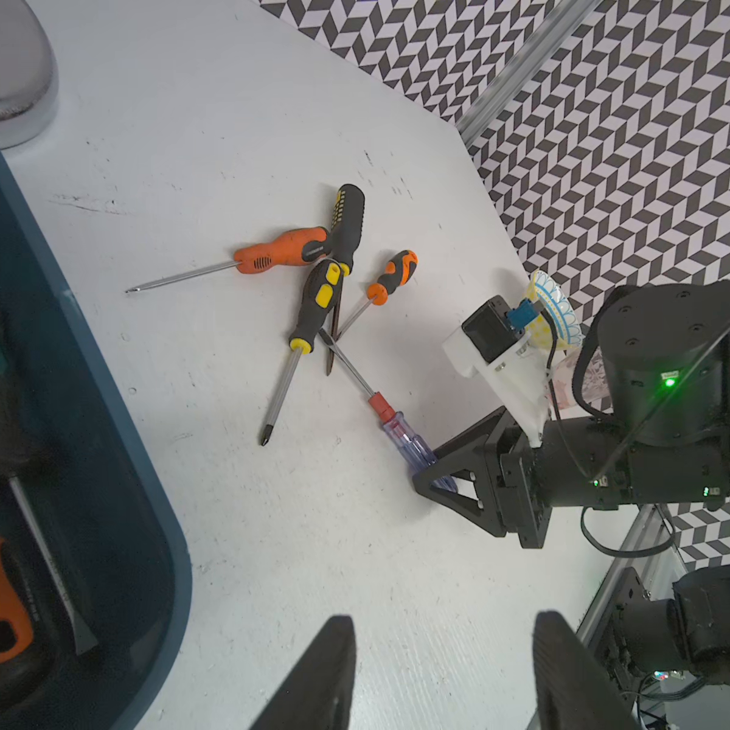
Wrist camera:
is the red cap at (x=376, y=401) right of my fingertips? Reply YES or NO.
NO
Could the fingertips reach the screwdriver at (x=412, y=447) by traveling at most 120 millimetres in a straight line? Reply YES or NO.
NO
